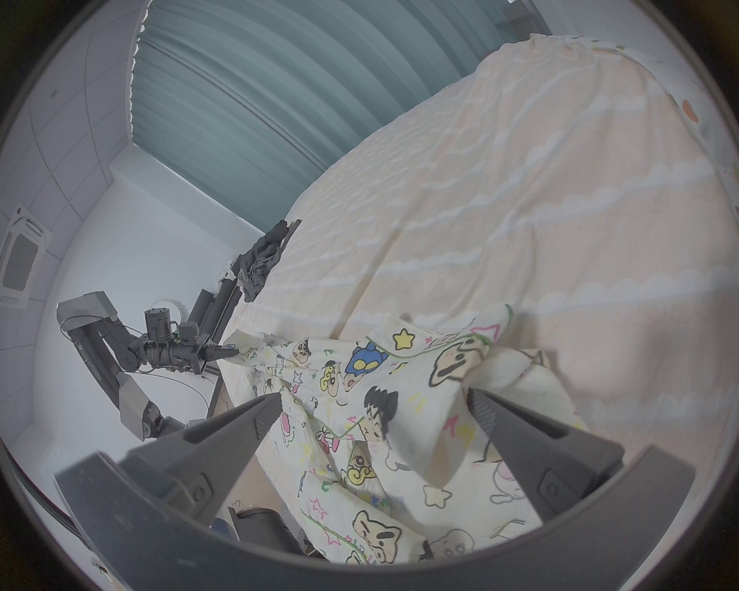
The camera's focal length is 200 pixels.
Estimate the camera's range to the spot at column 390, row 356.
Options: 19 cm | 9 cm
19 cm
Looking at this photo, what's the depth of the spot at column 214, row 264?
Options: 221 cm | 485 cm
221 cm
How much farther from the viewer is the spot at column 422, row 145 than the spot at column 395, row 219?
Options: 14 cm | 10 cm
10 cm
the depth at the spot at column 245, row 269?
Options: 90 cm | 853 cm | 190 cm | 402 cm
90 cm
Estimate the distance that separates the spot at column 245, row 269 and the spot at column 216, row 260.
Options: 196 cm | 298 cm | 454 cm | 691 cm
196 cm
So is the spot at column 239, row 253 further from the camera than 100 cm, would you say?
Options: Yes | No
Yes
